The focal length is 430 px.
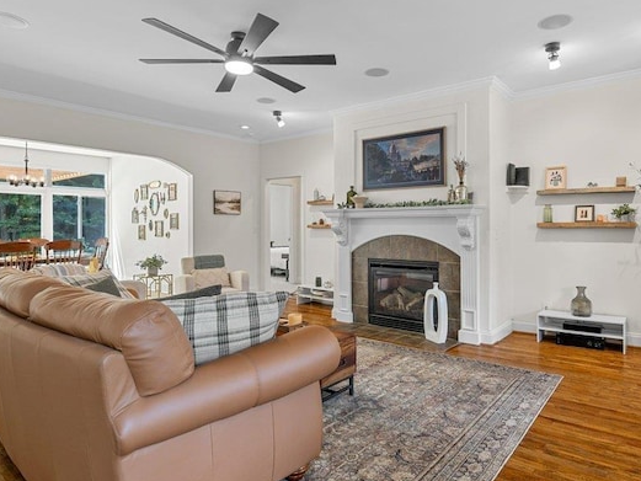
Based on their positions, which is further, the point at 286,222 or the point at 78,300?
the point at 286,222

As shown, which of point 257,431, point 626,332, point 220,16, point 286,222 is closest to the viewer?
point 257,431

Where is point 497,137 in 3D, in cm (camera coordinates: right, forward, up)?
(201, 473, 117)

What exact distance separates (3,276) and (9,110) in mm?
3486

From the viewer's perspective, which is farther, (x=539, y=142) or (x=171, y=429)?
(x=539, y=142)

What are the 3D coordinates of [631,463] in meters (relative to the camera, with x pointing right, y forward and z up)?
(1.70, 2.28, -1.22)

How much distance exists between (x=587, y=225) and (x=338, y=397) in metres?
3.26

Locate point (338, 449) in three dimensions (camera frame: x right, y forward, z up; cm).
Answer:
(11, 251, -120)

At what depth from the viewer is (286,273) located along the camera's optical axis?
9.66 m

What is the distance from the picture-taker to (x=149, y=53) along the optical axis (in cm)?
400

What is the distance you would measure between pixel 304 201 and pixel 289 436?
5458mm

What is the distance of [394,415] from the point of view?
9.66ft

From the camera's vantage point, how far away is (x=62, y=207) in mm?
9333

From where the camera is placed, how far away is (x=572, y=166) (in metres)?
4.62

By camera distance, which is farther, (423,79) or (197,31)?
(423,79)

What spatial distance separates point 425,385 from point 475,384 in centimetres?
41

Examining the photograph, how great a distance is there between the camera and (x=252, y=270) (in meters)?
7.83

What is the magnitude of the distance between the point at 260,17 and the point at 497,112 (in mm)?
3141

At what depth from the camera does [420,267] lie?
514 cm

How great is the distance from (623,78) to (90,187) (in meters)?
9.76

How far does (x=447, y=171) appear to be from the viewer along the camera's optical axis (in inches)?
193

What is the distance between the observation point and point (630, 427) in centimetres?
268

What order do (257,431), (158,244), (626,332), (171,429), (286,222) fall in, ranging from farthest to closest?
(286,222) → (158,244) → (626,332) → (257,431) → (171,429)
